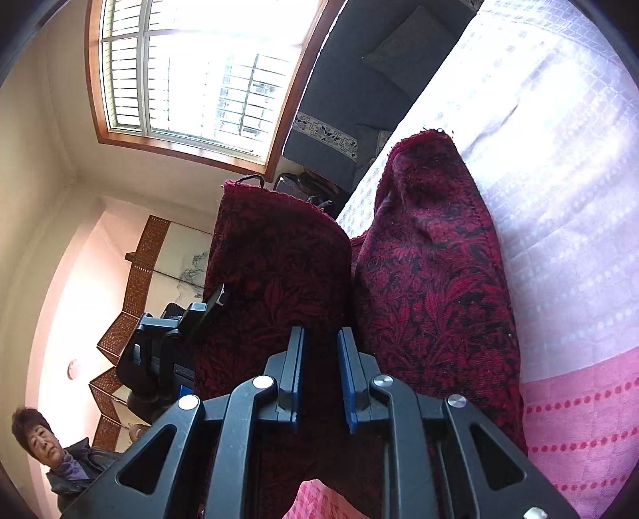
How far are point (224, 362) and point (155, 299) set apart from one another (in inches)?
90.12

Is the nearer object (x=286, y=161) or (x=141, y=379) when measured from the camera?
(x=141, y=379)

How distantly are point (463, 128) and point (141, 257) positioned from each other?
2.519m

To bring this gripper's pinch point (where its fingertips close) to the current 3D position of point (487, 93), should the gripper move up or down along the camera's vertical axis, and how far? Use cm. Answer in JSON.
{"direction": "up", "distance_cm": 20.2}

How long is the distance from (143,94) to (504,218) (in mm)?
2230

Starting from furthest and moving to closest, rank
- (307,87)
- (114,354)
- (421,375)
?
1. (114,354)
2. (307,87)
3. (421,375)

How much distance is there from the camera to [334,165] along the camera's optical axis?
129.7 cm

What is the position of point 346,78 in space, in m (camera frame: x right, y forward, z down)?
(0.123, 0.841, -0.850)

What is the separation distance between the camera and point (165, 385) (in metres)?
0.153

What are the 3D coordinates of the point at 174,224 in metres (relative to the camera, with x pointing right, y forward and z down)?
(-1.376, 2.045, -0.447)

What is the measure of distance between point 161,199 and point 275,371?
2.539m

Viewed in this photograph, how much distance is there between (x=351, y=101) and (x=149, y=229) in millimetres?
2099

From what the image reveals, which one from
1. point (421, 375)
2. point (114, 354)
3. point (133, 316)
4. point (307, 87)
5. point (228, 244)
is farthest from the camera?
point (133, 316)

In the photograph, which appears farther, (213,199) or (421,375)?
(213,199)

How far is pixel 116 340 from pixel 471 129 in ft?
8.350

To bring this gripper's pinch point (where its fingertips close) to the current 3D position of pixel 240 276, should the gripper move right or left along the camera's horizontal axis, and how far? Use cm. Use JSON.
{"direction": "left", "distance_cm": 4.9}

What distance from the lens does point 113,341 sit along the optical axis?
157.3 centimetres

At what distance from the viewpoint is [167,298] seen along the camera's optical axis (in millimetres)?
1942

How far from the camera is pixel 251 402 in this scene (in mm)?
67

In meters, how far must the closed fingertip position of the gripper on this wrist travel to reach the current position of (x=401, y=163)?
0.125

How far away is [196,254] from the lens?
6.812ft

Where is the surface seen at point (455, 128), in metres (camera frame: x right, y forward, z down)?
(0.139, 0.190, -0.144)

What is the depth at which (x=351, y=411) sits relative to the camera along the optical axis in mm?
70

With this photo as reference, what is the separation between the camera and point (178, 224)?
2.057 metres

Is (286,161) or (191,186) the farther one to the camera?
(191,186)

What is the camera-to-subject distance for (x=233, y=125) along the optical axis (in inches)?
61.49

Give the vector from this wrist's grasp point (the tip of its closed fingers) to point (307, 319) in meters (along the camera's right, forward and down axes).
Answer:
(-0.008, 0.019, -0.007)
